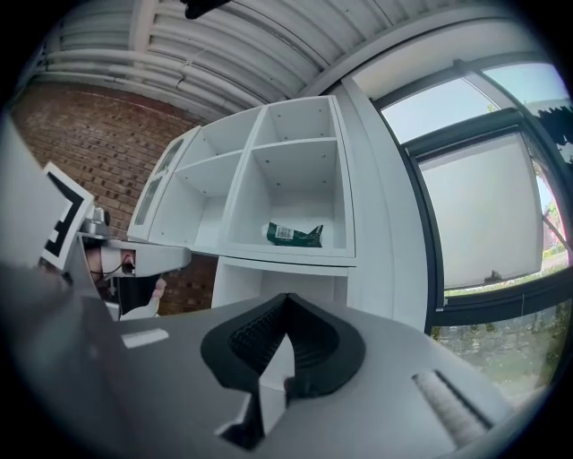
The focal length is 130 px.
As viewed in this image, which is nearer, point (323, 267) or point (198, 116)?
point (323, 267)

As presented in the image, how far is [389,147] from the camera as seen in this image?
1.321 ft

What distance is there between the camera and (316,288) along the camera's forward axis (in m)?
0.415

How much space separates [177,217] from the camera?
52.0cm

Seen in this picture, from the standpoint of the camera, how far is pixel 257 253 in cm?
26.2

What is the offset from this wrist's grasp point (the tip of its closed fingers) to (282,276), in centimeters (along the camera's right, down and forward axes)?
(-1.1, 11.9, 34.7)

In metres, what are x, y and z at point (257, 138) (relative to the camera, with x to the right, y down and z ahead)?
(-0.104, -0.302, 0.407)

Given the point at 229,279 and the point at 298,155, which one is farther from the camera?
the point at 298,155

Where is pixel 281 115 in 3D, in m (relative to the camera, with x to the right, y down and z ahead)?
(-0.028, -0.502, 0.505)

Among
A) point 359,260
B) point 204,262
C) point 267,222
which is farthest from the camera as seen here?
point 204,262

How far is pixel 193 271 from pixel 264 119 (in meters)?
0.986

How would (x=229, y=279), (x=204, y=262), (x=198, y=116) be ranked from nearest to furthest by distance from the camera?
(x=229, y=279) < (x=204, y=262) < (x=198, y=116)

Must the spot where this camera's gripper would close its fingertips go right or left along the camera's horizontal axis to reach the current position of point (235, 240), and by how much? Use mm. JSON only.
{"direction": "left", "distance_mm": 123}

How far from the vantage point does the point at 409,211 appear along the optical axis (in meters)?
0.319

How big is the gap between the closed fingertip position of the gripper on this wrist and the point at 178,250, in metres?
0.113

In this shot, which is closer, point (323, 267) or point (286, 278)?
point (323, 267)

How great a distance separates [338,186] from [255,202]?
253mm

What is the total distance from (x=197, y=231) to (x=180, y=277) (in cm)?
41.1

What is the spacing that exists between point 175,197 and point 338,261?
27.01 inches

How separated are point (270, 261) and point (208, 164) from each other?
44.4 cm

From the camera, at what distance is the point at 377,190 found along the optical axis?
418mm

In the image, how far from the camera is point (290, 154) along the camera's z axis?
0.383m

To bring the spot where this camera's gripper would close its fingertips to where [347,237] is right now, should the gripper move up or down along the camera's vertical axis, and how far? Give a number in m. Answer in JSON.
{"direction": "up", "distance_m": 0.035}

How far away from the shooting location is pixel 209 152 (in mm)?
670

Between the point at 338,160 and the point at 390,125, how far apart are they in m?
0.806

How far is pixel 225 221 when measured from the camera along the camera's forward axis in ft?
1.012

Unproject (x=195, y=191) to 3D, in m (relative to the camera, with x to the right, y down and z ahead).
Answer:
(-0.476, -0.185, 0.608)
